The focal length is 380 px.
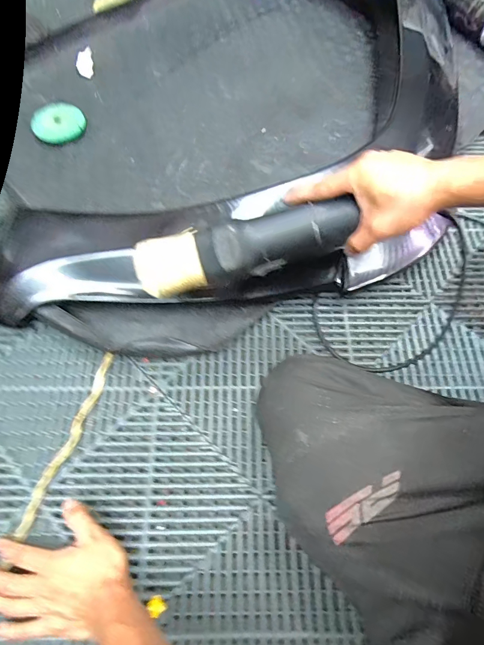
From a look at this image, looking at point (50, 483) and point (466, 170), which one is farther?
point (50, 483)

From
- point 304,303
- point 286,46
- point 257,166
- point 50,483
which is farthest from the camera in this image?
point 286,46

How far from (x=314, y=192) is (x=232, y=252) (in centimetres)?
10.7

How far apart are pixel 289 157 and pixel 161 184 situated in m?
0.25

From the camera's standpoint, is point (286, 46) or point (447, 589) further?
point (286, 46)

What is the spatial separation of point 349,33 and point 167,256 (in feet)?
2.70

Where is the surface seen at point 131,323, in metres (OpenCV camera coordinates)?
(-0.165, 0.001, 0.569)

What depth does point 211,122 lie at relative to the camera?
0.76m

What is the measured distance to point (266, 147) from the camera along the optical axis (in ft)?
2.41

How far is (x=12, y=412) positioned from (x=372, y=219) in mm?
521

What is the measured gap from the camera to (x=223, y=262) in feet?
1.32

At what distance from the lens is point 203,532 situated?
18.45 inches

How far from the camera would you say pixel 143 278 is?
0.43 m

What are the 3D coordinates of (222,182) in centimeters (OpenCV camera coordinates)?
(-3.5, -25.4, 69.0)

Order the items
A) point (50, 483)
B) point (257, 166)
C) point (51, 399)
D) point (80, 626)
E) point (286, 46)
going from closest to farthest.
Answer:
1. point (80, 626)
2. point (50, 483)
3. point (51, 399)
4. point (257, 166)
5. point (286, 46)

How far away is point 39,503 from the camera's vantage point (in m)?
0.47

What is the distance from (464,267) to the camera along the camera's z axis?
63.5 cm

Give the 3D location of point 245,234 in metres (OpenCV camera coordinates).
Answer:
(0.004, -0.095, 0.412)

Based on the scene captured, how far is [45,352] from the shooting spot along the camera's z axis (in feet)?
1.84

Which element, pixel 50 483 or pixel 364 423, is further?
pixel 50 483

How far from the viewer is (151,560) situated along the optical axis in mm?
455

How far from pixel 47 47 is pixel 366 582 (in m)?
1.09

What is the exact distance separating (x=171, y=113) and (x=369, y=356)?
23.91 inches
